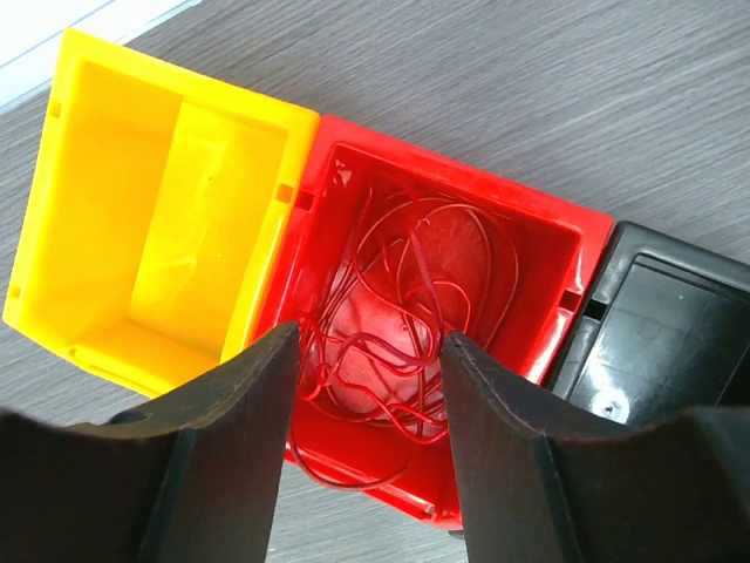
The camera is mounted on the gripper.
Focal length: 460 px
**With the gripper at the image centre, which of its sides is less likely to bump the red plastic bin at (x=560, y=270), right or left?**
Left

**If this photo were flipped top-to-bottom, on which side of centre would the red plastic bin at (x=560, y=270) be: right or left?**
Right

